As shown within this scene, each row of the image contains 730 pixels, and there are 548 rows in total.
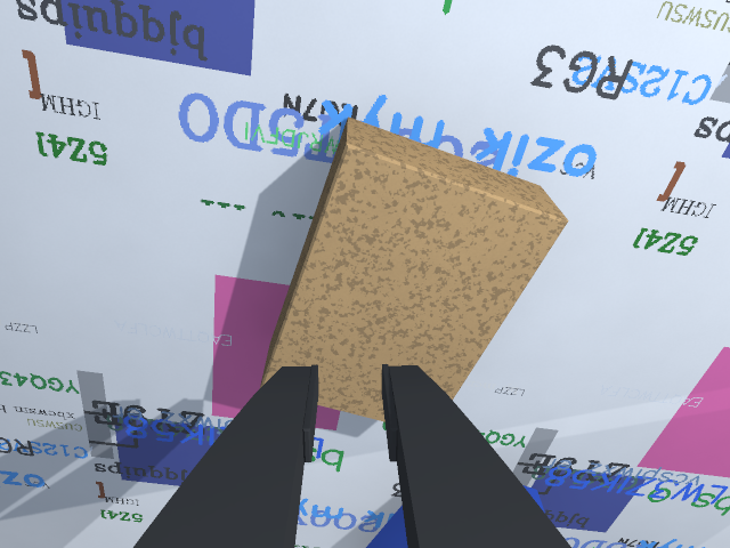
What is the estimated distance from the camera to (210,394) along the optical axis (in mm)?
229

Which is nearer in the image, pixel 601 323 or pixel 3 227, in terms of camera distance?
pixel 3 227

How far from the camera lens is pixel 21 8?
0.145m

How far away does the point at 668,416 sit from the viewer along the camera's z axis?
0.785 feet

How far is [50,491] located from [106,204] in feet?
0.603

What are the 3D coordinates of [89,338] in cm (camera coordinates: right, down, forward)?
(-11.7, 2.7, 21.1)

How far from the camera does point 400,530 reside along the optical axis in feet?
0.867

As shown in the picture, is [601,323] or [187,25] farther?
[601,323]

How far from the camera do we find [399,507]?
276 mm

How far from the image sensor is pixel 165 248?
0.616ft

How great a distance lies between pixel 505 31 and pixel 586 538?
279 millimetres

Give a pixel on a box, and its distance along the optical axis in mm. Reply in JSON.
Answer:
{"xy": [407, 267], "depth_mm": 160}

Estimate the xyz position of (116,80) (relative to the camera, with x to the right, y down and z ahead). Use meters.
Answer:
(-0.078, -0.061, 0.156)

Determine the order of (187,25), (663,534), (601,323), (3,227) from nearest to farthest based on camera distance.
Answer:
(187,25)
(3,227)
(601,323)
(663,534)

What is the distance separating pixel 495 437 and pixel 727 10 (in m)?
0.188

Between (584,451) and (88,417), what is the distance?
0.794ft

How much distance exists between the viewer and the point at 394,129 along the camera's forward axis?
166mm

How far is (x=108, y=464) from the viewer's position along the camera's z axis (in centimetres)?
25.4
